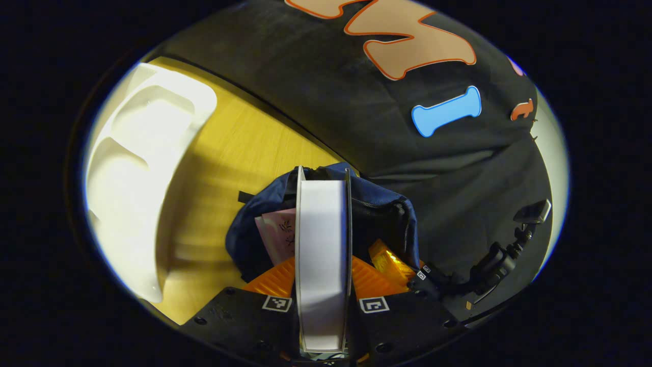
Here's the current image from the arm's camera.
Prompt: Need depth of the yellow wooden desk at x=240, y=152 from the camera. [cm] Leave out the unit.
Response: 32.3

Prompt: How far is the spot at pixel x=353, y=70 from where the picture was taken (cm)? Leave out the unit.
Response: 26.1

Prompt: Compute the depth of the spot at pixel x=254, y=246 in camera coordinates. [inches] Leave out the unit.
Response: 10.2

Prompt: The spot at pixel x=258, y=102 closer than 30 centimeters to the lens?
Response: Nope.

